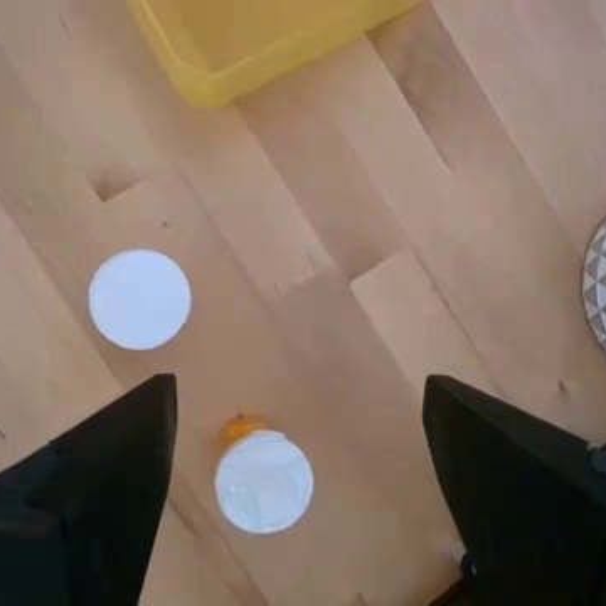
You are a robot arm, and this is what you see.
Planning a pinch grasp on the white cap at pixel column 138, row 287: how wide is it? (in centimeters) 4.4
